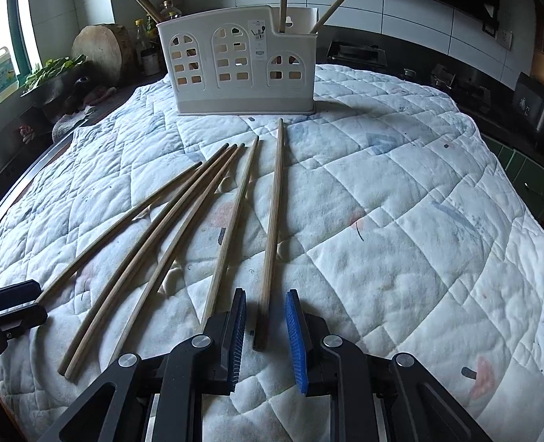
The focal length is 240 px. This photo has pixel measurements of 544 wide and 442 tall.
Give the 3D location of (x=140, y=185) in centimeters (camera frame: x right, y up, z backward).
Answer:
(-12.3, 3.5, -20.1)

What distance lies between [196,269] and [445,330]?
0.524ft

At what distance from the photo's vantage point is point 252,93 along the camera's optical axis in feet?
0.88

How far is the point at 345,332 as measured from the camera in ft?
0.37

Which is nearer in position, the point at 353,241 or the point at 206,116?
the point at 353,241

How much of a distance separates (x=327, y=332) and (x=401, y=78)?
31.49 inches

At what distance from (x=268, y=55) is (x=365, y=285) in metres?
0.25

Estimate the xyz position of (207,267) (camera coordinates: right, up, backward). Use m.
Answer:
(-0.039, -0.028, -0.142)

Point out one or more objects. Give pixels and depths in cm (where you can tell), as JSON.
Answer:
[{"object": "sink", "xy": [8, 160]}, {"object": "wooden chopping block", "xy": [104, 48]}, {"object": "white quilt", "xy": [401, 205], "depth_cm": 17.5}, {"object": "stove", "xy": [358, 54], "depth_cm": 63.8}, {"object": "white utensil holder", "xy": [241, 71], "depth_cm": 24.7}]

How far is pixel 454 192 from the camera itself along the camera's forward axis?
0.611 feet

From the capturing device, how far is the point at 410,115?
0.31m

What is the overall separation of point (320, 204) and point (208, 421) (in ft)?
0.52

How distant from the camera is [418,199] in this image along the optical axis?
18.0cm

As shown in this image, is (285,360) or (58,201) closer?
(285,360)

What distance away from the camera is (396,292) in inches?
5.01

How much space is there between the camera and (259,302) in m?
0.12

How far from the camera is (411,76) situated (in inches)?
21.68

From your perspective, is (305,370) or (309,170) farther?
(309,170)
